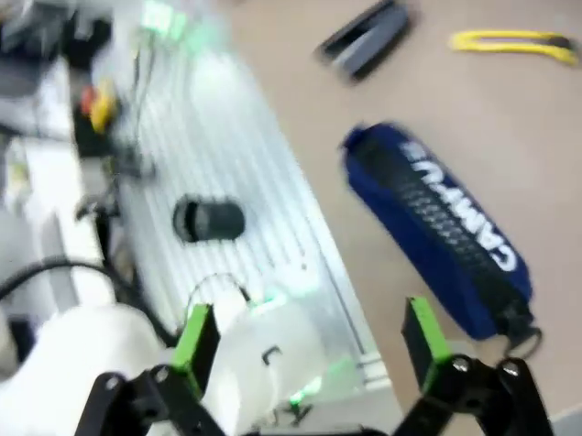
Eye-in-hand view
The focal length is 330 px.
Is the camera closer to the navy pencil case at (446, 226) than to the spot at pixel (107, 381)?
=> No.
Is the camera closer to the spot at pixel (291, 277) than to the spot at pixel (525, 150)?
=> No.
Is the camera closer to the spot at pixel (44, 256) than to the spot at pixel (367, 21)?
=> No.
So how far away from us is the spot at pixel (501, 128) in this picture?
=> 27.9 cm.
